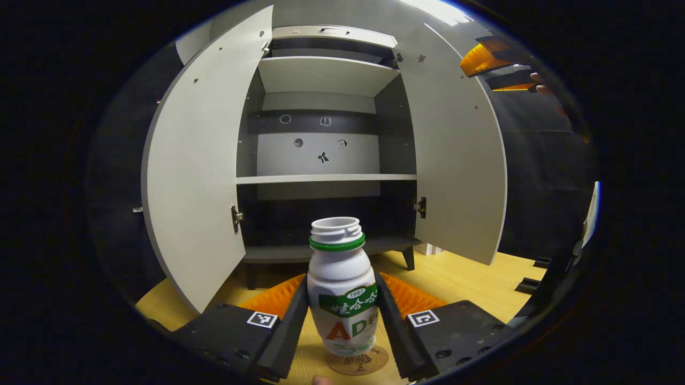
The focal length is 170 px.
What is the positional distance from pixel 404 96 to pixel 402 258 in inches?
25.43

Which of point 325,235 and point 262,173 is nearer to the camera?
point 325,235

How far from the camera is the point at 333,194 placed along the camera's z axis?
25.05 inches

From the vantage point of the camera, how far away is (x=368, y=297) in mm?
107

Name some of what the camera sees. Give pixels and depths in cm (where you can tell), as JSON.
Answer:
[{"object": "round coaster", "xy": [358, 362]}, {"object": "bottle", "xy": [342, 299], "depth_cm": 9.8}, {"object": "cabinet", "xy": [326, 133], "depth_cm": 63.7}, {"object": "wooden table", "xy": [460, 278], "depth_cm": 37.5}]

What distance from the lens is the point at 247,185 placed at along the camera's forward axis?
1.403ft

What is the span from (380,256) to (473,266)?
36.2 cm

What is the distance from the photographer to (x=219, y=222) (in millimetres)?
237

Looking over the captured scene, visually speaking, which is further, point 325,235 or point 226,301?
point 226,301

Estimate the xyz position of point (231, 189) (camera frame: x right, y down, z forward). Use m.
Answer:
(-0.230, -0.013, 0.305)

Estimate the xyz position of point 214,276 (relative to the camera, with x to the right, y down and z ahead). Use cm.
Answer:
(-20.0, 14.6, 18.3)

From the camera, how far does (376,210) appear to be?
0.687 meters

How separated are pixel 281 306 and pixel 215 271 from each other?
20.0 cm

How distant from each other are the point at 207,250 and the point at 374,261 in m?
0.517

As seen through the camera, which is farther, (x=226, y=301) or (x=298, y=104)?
(x=298, y=104)

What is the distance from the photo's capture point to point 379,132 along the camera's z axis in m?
0.671

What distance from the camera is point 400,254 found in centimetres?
59.2

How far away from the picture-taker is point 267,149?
0.582 metres
